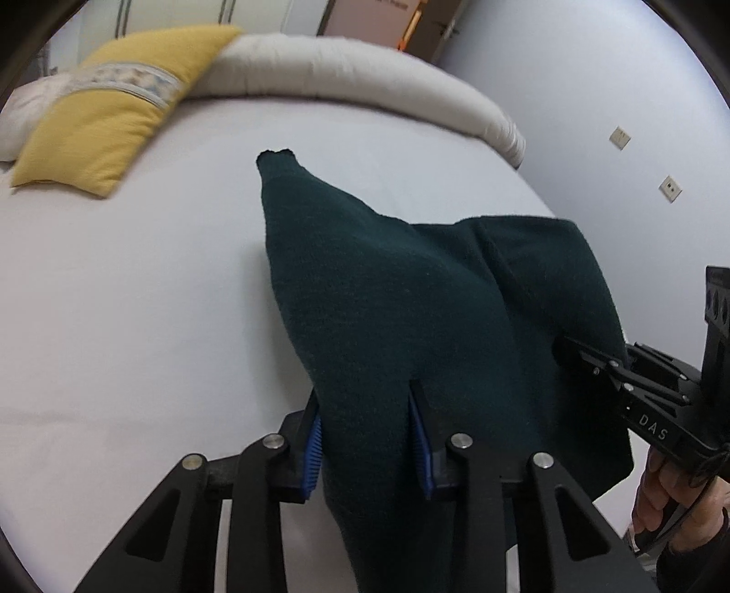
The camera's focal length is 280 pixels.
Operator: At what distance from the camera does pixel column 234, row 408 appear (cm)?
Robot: 17.1 cm
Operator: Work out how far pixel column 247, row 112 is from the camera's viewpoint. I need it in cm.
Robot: 39.0 cm
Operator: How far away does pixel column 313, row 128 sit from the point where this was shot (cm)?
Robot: 40.0 cm
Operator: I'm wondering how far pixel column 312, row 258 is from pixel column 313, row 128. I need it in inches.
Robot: 15.8 in
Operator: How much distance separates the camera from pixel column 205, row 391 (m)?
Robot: 0.170 m
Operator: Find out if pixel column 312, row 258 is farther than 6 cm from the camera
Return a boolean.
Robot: true
